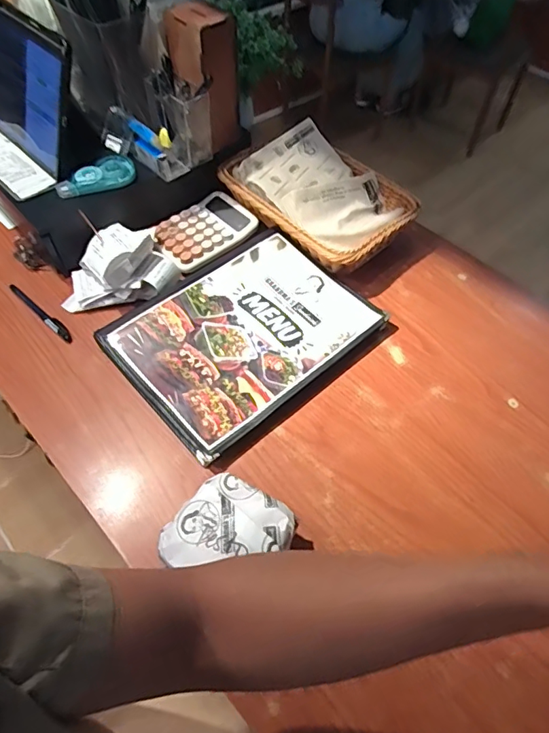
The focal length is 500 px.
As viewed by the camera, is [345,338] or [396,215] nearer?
[345,338]

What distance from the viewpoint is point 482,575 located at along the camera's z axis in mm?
262

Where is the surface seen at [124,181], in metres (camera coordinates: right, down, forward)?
(-0.219, -0.271, 0.727)

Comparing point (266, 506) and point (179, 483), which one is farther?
point (179, 483)

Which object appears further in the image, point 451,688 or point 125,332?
point 125,332

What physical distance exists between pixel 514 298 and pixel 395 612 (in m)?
0.593

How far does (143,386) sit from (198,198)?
0.343 meters

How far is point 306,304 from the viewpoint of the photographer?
0.694 m

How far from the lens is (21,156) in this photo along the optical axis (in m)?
0.749

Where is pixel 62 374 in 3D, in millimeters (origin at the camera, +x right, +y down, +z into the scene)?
(-280, 11, 658)

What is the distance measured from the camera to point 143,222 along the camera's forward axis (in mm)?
760

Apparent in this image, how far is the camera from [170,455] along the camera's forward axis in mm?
569

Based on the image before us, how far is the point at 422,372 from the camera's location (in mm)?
651

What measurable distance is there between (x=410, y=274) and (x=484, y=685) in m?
0.525

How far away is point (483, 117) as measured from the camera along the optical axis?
7.798 ft

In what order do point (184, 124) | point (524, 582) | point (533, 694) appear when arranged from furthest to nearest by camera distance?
point (184, 124), point (533, 694), point (524, 582)

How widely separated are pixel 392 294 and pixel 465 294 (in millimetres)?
108

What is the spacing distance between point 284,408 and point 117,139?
43.2cm

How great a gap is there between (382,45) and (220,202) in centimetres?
203.6

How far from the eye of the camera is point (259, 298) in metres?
0.696

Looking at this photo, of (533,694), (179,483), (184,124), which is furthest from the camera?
(184,124)

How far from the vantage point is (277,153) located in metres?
0.782

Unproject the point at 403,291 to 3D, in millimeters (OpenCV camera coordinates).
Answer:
(192, -111, 737)
